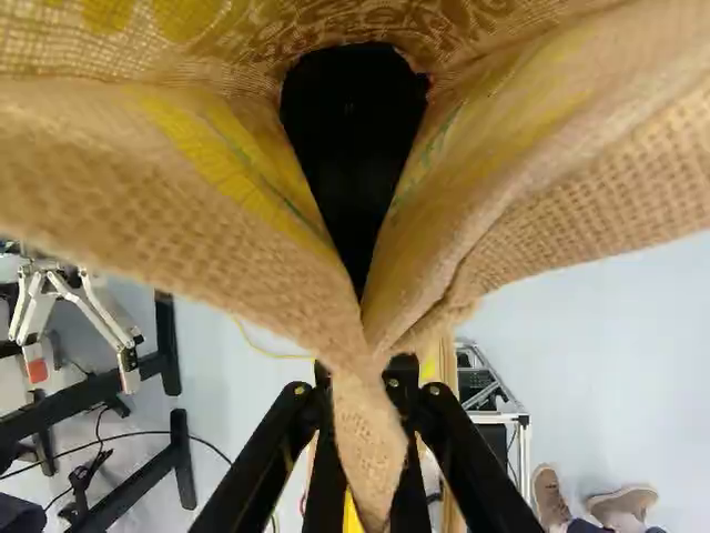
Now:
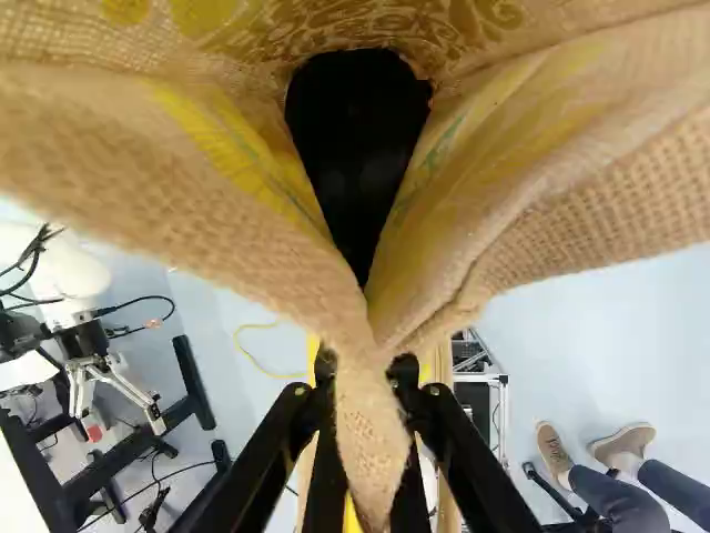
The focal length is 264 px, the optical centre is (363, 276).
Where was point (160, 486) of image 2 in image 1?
[102, 447]
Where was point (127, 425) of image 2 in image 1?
[79, 370]
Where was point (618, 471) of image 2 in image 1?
[614, 530]
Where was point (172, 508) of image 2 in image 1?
[111, 474]
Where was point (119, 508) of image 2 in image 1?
[50, 461]
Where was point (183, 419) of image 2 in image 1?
[148, 376]
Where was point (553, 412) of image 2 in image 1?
[560, 456]
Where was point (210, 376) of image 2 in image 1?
[187, 337]
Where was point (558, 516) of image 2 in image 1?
out of view
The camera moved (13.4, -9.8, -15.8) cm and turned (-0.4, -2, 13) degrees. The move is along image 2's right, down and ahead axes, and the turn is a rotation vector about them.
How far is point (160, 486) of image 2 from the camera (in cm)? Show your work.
Same point in image 1: (102, 447)
Lens distortion: too large to triangulate
Depth ~ 175.0 cm
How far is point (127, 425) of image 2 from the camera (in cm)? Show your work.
Same point in image 1: (79, 370)
Lens distortion: too large to triangulate
Depth ~ 179.1 cm
